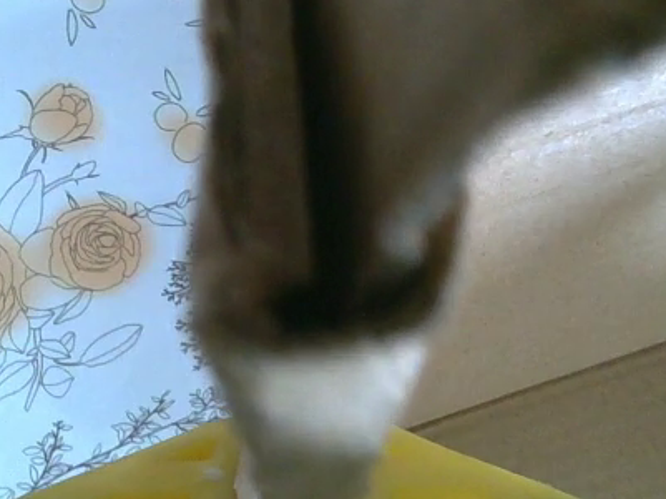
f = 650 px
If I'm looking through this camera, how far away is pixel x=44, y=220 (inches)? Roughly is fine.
I'd estimate 7 inches.
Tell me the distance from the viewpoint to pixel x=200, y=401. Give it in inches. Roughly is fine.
Maybe 8 inches.
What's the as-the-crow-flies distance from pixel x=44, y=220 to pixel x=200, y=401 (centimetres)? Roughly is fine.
About 7 centimetres apart.
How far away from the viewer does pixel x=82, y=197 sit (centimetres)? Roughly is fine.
Roughly 19 centimetres from the viewpoint.
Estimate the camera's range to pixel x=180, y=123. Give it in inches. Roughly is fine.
Looks like 8 inches.
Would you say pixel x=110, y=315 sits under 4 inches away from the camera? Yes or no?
No
